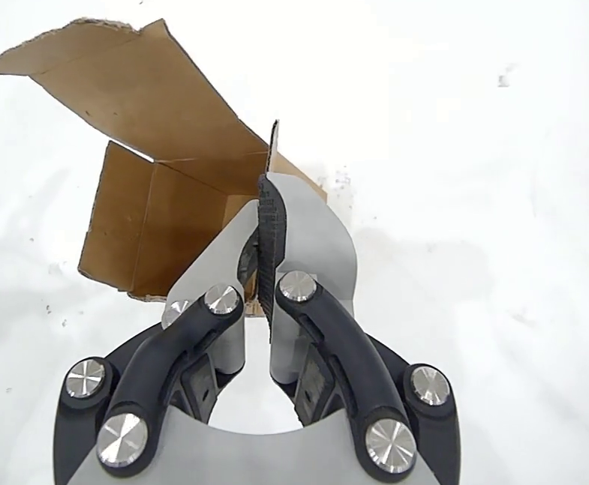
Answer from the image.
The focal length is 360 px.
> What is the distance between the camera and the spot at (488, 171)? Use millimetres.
239
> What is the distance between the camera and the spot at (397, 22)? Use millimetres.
263
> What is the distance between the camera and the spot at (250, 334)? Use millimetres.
259
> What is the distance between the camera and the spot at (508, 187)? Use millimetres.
236
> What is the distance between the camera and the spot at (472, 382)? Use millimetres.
229
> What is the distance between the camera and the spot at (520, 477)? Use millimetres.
218
